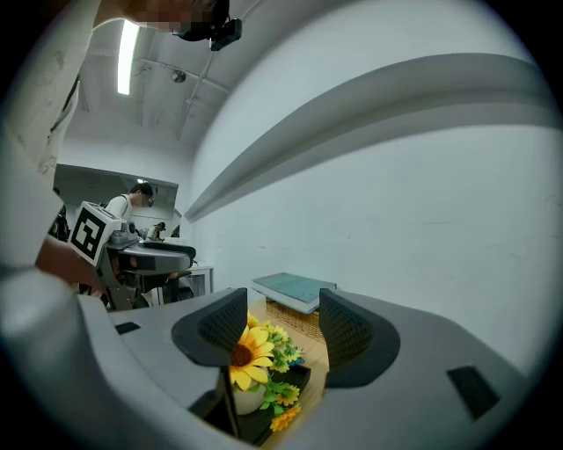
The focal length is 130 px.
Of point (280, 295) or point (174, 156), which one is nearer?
point (280, 295)

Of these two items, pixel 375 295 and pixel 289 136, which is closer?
pixel 375 295

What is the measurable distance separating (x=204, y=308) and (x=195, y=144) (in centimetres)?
381.6

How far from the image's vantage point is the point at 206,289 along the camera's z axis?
47.12 inches

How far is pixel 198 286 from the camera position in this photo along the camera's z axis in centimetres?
169.3

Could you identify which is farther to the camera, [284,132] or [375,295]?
[284,132]

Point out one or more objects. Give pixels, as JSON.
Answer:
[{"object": "flowers", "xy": [250, 357]}, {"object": "tray", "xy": [297, 375]}]

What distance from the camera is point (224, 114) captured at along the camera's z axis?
48.88 inches

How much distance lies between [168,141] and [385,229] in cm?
397.1

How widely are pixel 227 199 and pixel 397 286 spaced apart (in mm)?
1255

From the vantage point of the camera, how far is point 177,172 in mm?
2446

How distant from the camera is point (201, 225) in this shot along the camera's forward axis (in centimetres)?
175.7

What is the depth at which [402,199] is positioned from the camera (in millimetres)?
303

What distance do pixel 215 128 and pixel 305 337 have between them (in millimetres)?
2158

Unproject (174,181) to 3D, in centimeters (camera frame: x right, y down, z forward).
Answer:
(-232.5, -88.8, 240.3)

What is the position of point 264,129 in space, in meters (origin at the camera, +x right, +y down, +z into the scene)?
(-0.076, -0.435, 0.550)

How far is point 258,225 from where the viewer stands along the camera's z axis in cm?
76.9

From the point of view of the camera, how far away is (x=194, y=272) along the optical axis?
1131 mm
